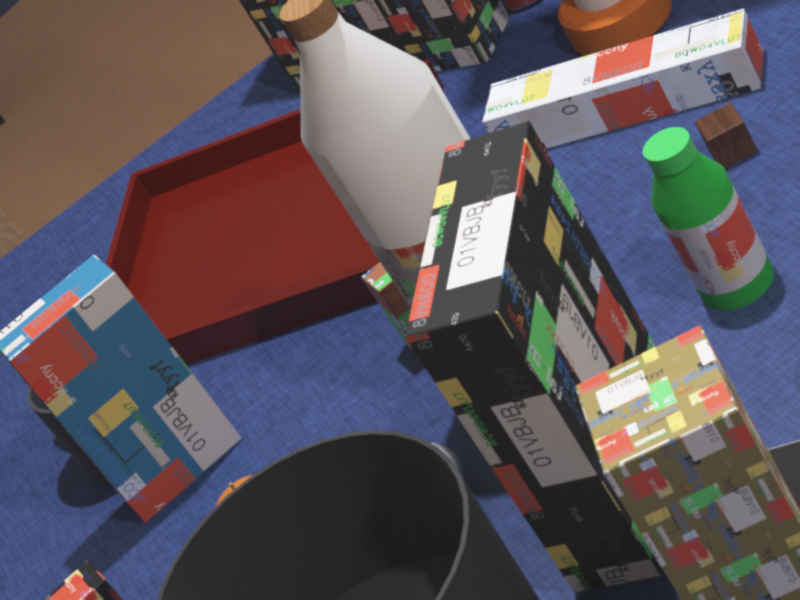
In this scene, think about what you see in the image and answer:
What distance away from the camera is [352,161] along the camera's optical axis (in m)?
1.155

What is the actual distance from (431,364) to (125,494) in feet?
1.341

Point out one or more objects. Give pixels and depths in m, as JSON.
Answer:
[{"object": "cube", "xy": [726, 135], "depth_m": 1.349}, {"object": "bottle", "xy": [706, 222], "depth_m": 1.212}]

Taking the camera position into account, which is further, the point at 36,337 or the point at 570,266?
the point at 36,337

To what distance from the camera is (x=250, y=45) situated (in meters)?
3.716

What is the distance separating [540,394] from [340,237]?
0.515 meters

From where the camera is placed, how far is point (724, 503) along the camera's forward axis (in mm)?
924

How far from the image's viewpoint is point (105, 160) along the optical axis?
12.003ft

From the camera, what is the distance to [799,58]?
141.7cm

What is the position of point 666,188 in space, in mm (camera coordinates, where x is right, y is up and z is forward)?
(163, 68, 1209)

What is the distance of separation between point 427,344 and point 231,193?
25.97 inches

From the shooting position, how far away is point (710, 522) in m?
0.930

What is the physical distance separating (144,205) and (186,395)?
366mm

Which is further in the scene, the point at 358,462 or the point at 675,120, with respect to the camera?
the point at 675,120

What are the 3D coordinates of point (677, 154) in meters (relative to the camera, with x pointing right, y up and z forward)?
(0.168, 0.088, 1.193)

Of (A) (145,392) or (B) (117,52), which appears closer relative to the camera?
(A) (145,392)

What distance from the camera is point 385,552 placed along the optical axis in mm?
1218

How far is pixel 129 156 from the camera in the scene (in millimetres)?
3625
